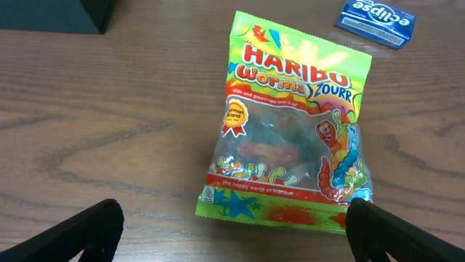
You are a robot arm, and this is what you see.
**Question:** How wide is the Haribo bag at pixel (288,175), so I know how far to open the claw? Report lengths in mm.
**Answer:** 113 mm.

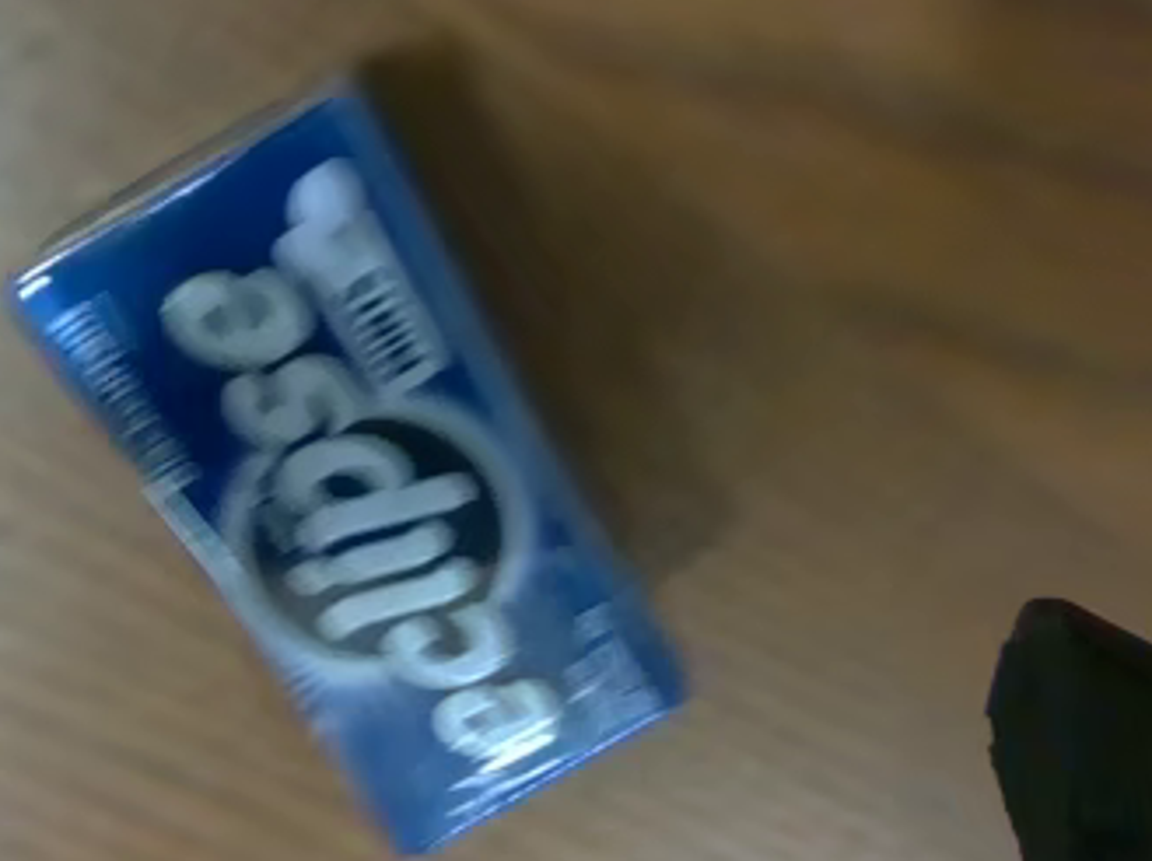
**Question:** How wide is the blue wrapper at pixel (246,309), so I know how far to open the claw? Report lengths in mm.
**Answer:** 35 mm.

